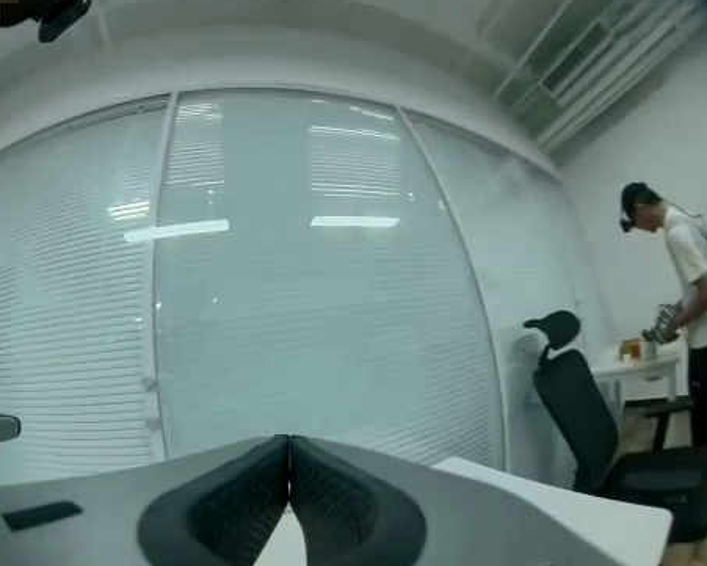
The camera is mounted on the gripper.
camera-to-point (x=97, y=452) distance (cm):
27
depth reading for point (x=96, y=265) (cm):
42
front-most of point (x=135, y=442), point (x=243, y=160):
point (x=135, y=442)
